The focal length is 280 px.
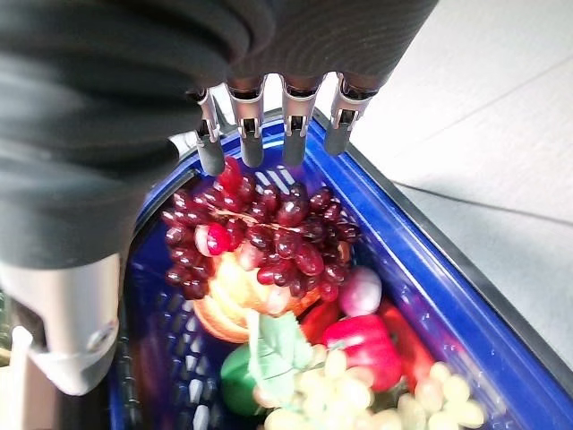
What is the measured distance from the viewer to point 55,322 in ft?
0.244

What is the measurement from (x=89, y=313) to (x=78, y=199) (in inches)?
1.72

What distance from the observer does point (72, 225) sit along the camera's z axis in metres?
0.054

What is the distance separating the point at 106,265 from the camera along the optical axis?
0.072 metres

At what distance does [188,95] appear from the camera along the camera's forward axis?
6.2 cm

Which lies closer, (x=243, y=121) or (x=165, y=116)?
(x=165, y=116)

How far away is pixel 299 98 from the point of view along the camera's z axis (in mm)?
124

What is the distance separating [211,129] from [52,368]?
0.116m

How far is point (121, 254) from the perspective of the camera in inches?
3.00

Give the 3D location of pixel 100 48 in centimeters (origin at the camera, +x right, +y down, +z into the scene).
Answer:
(-2.3, -2.4, 3.7)

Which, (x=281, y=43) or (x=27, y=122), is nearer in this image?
(x=27, y=122)

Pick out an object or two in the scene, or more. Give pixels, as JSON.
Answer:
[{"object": "red pepper", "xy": [363, 345]}]

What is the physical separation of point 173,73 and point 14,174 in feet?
0.100

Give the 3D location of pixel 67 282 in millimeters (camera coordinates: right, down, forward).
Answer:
(-48, 13, 66)

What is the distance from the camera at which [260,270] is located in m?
0.233

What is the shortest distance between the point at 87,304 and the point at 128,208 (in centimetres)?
3.4

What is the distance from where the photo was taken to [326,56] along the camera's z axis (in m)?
0.074

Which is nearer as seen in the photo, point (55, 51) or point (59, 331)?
point (55, 51)
